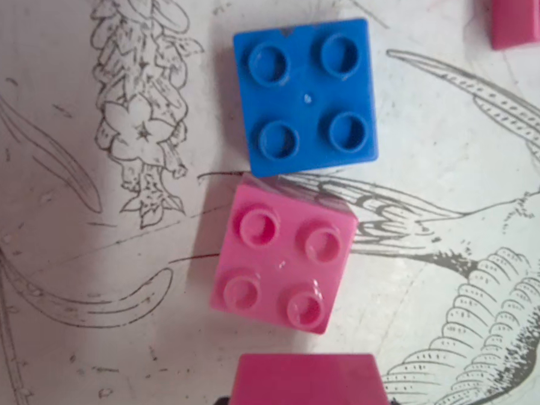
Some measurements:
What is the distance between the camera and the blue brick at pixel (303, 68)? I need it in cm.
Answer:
9.5 cm.
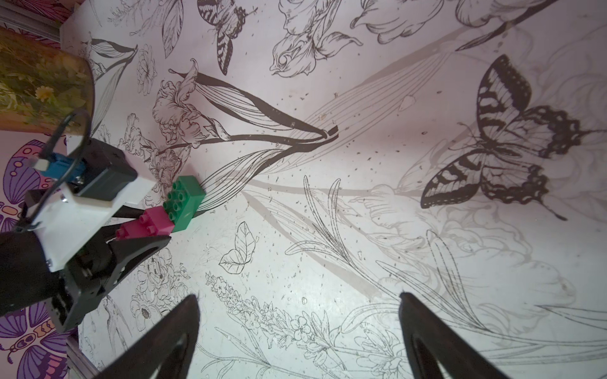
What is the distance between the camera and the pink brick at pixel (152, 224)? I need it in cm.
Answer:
24.7 cm.
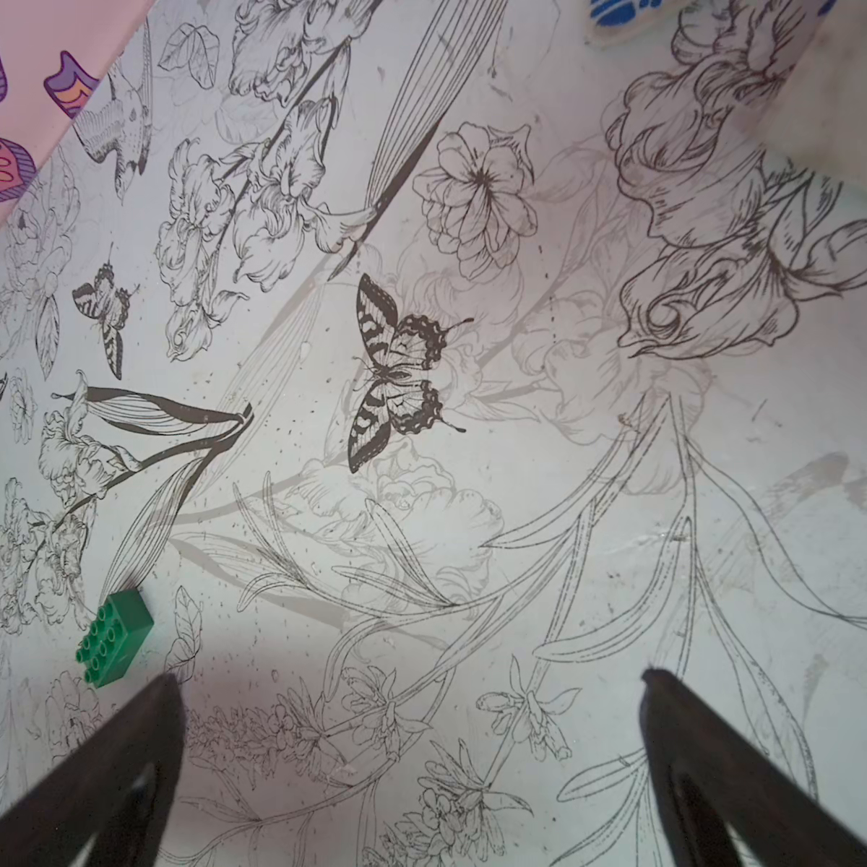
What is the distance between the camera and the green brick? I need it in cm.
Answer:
33.1 cm.
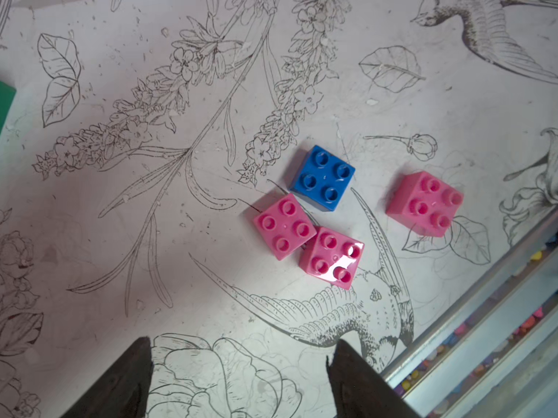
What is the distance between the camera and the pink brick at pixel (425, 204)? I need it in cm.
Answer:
16.2 cm.
